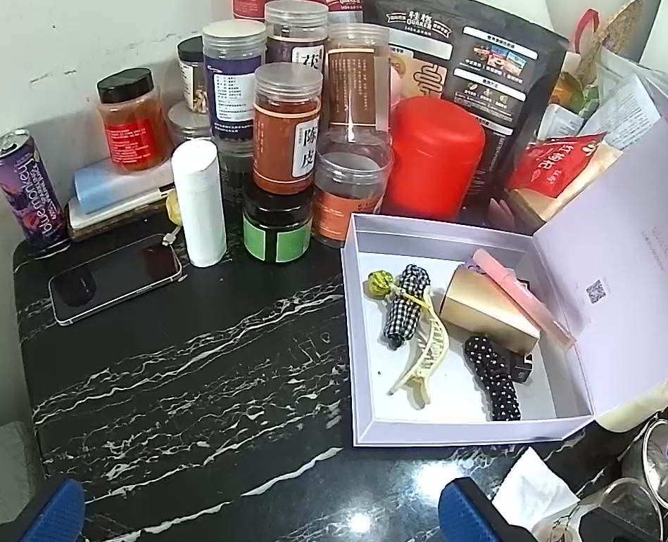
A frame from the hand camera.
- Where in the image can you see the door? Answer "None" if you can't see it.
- None
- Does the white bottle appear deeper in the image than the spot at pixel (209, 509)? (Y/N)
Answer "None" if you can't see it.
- Y
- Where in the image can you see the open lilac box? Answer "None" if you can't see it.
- (457, 432)
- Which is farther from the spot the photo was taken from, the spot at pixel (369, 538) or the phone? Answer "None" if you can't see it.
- the phone
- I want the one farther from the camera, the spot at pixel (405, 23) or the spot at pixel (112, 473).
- the spot at pixel (405, 23)
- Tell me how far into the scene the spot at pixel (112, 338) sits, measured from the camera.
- 37.6 cm
